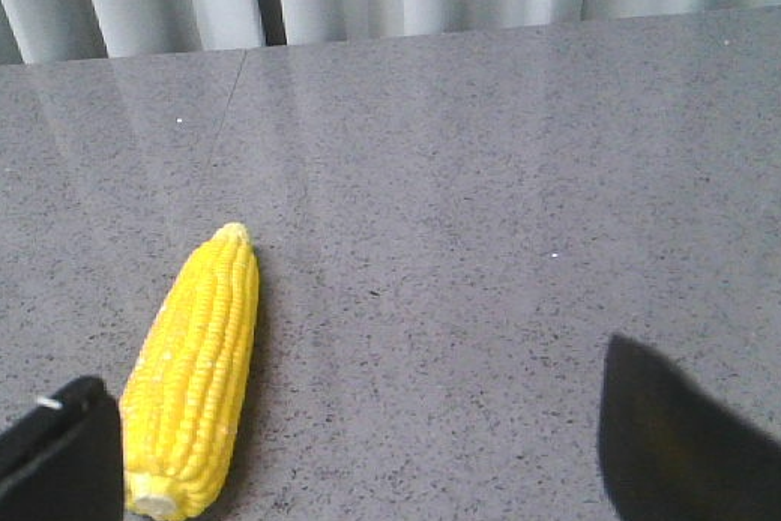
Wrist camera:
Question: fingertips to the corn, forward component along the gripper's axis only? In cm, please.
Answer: 15.9 centimeters

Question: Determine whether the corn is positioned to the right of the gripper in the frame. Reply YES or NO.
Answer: NO

